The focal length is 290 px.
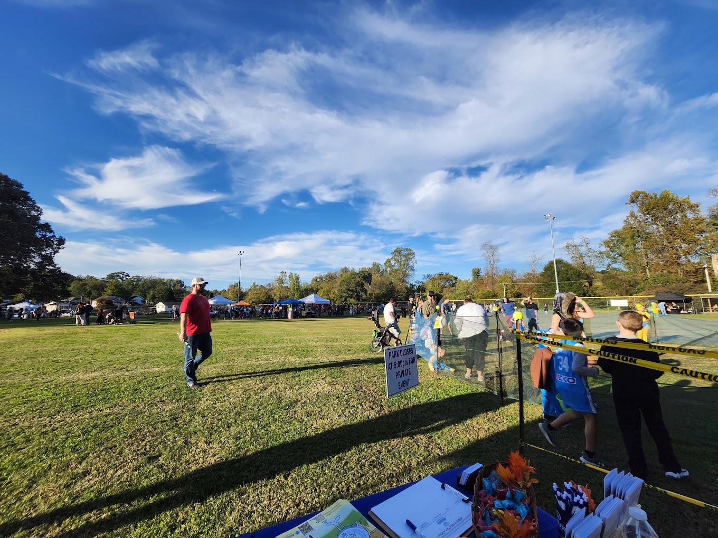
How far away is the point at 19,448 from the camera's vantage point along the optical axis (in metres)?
3.49

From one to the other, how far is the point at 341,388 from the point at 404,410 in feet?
4.94

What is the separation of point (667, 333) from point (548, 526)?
36.0 ft

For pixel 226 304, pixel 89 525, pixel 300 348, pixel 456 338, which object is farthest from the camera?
pixel 226 304

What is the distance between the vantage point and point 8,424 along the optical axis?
13.5ft

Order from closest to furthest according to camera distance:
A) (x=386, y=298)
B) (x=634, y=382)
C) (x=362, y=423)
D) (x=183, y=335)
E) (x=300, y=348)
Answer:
1. (x=634, y=382)
2. (x=362, y=423)
3. (x=183, y=335)
4. (x=300, y=348)
5. (x=386, y=298)

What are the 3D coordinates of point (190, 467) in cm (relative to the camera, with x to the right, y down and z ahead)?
(-186, 219, 317)

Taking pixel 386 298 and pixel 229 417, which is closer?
pixel 229 417

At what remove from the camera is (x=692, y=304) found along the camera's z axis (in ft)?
73.5

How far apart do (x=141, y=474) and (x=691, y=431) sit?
6.79 metres

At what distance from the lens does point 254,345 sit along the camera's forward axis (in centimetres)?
1146

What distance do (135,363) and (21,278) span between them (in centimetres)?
4124

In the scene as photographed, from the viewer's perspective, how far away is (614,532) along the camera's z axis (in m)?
1.24

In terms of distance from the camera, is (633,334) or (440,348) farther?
(440,348)

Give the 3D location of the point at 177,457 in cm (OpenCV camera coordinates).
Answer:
(-213, 221, 337)

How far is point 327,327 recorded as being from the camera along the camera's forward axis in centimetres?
2002

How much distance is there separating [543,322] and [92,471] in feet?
49.6

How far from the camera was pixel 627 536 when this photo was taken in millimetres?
1239

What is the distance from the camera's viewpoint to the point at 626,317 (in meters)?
3.17

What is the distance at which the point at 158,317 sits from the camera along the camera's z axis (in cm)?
3397

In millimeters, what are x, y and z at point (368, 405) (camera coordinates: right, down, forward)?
(159, 2348, 4941)

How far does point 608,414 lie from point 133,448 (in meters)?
6.73

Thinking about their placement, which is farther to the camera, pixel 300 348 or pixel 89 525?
pixel 300 348
